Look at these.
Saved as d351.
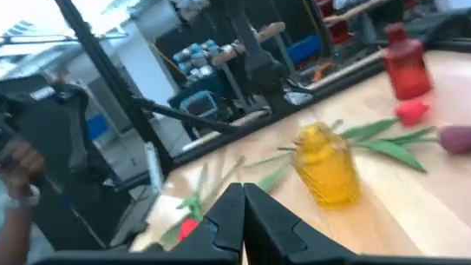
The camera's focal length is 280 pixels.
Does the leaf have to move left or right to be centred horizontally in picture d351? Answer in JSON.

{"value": "left"}

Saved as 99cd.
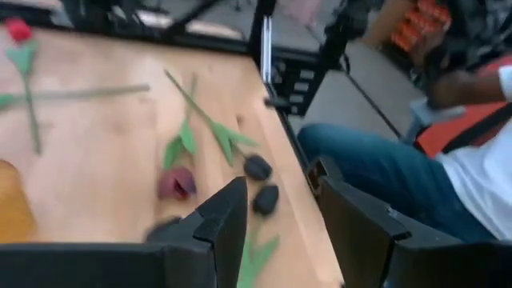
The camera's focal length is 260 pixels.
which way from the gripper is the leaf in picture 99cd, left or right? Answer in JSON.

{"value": "left"}

